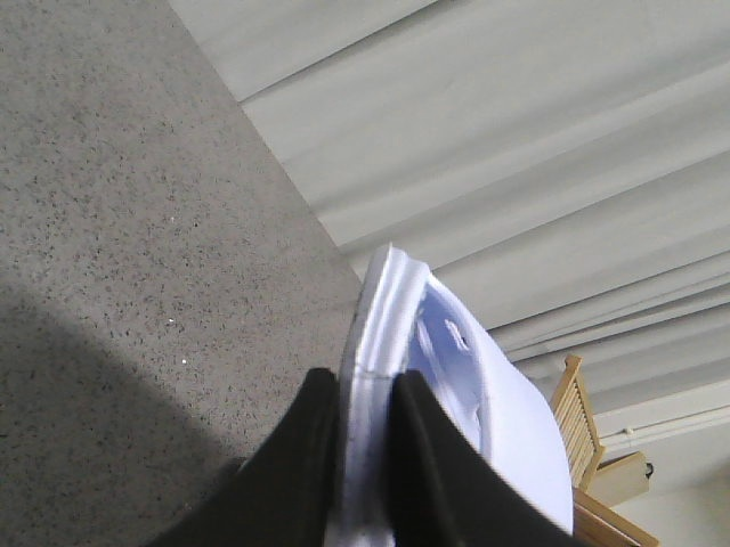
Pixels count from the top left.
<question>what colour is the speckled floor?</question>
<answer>grey with dark specks</answer>
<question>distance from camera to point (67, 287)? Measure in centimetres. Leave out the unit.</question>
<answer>30.2</answer>
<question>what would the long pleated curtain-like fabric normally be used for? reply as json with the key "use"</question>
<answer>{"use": "covering a window or screening off an area"}</answer>
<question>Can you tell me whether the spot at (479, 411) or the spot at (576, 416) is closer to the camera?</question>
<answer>spot at (479, 411)</answer>
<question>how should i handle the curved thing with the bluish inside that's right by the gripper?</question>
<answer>grip it gently by one edge so you don't crush or bend it.</answer>
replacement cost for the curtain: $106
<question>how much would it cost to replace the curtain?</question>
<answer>it would cost $106 to replace.</answer>
